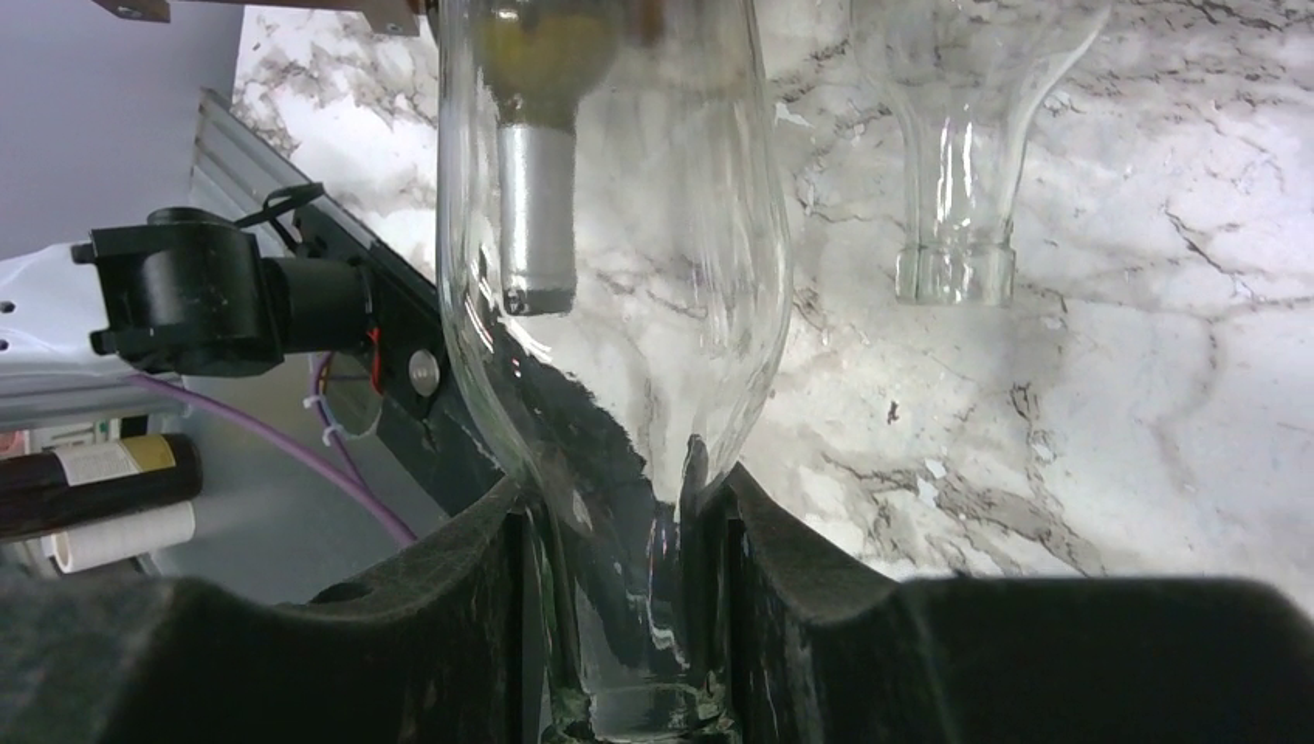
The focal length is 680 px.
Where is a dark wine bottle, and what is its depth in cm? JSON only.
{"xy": [70, 487], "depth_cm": 58.7}
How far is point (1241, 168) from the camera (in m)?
0.197
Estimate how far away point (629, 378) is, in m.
0.117
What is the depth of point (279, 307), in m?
0.404
